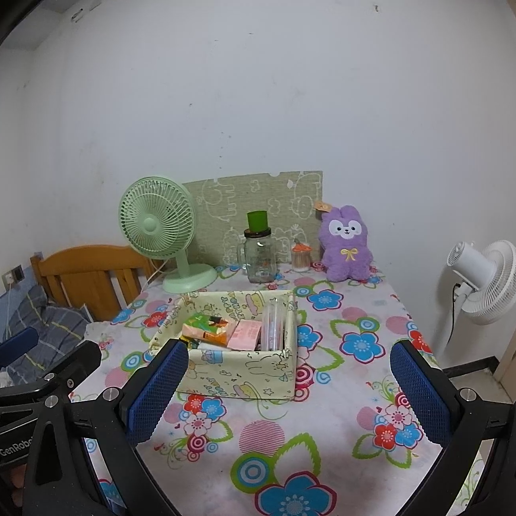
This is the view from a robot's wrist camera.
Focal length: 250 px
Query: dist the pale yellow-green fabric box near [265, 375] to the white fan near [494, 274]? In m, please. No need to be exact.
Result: 0.72m
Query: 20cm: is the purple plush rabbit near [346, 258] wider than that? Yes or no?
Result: No
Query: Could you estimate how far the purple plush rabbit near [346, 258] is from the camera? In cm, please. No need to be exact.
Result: 62cm
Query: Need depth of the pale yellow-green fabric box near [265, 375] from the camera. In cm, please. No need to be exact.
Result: 29cm
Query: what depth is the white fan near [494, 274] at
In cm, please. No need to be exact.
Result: 55cm
